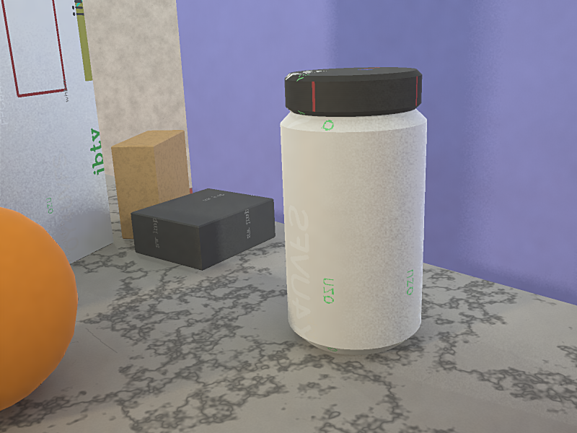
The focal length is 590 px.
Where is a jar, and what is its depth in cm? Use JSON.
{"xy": [354, 206], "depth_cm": 22.5}
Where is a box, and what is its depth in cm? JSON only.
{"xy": [148, 172], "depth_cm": 39.3}
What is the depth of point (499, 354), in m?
0.246
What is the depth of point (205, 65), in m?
0.718
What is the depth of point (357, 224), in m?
0.227
